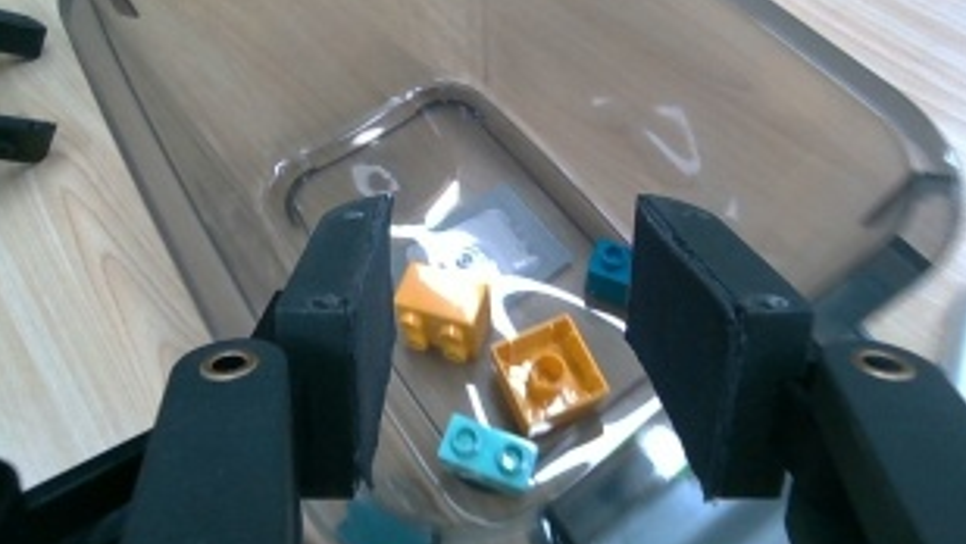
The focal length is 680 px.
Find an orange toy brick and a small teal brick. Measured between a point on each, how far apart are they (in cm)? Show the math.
Orange toy brick: pixel (442, 295), depth ≈ 24.7 cm
Small teal brick: pixel (489, 454), depth ≈ 22.7 cm
Offset in the image plane ≈ 5.4 cm
Depth offset = 24.7 − 22.7 = 2.0 cm
Total distance = √(offset in the image plane² + depth offset²) = √(5.4² + 2.0²) = 5.8 cm
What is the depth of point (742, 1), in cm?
18.8
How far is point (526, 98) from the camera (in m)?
0.332
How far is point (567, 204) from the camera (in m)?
0.303
